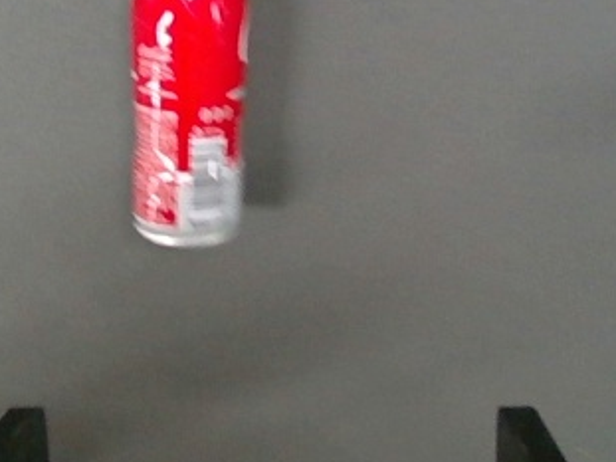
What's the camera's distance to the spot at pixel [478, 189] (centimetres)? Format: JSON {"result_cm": 39.1}
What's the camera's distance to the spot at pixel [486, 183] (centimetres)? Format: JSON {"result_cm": 39.0}
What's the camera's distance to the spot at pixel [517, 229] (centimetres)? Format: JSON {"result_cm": 40.0}
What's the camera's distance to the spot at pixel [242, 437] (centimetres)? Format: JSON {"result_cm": 45.4}
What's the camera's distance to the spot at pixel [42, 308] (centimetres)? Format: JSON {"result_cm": 42.4}
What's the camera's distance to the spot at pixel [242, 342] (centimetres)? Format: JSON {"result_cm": 42.9}
